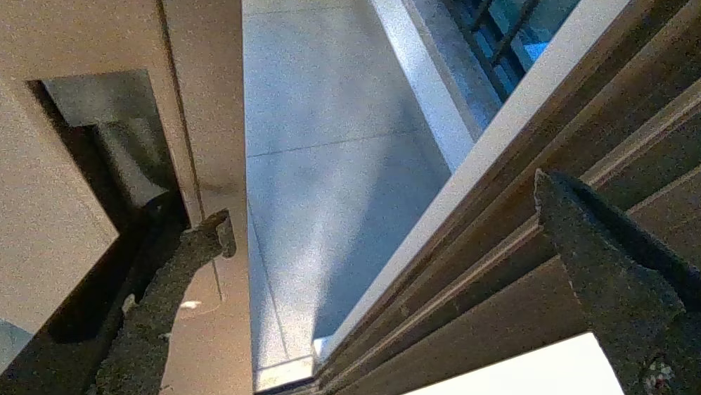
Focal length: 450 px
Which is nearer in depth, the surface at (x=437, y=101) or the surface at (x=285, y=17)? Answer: surface at (x=437, y=101)
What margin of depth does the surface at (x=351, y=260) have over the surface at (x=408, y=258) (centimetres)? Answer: 83
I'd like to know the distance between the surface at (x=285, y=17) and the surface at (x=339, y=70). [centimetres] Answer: 30
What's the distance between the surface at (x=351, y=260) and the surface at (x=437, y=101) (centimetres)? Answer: 56
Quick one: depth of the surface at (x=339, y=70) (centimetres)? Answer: 158
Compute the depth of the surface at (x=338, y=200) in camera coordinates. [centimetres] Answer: 137
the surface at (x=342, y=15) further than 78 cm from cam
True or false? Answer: True.
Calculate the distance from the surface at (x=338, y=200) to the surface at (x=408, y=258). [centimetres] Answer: 91
